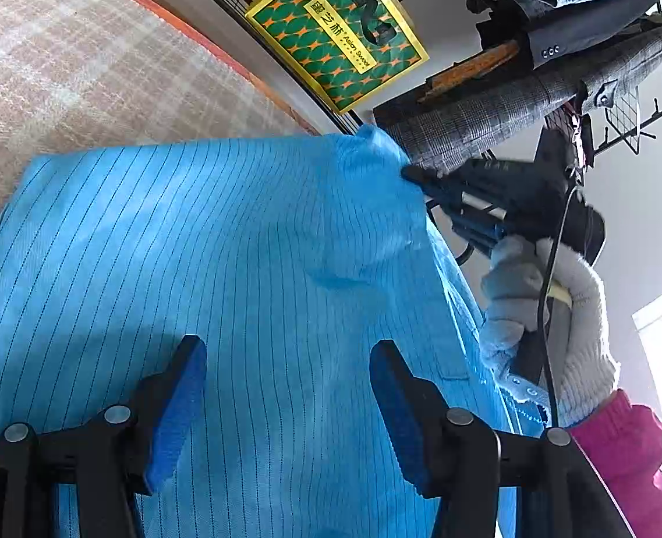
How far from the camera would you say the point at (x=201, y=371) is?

Depth: 10.8 cm.

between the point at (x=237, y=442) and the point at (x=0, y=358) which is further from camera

It would be the point at (x=237, y=442).

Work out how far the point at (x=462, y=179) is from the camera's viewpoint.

Estimated at 26.3 cm.

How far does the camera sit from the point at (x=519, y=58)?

Estimated at 69.2 cm.

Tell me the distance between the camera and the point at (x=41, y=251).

The point at (x=41, y=251) sits about 8.1 cm away.

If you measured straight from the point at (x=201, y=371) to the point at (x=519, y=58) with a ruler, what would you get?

It's about 95.5 cm.

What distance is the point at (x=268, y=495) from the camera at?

Depth: 10.9 cm.

